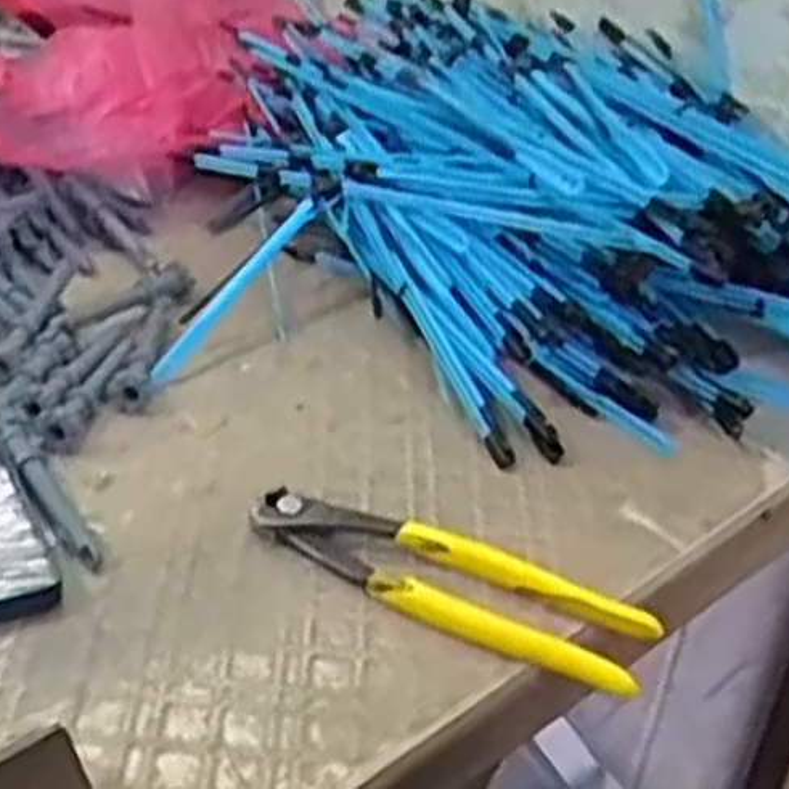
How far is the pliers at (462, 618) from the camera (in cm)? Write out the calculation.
Edges: (253, 526), (637, 681)
Physical size parallel to the image plane ≈ 16.5 cm
Size in pixels = √((637 − 253)² + (681 − 526)²) = 414 px
Focal length ≈ 1250 px
Distance from the camera = focal length × physical size / size in pixels = 1250 × 16.5 / 414 = 49.8 cm
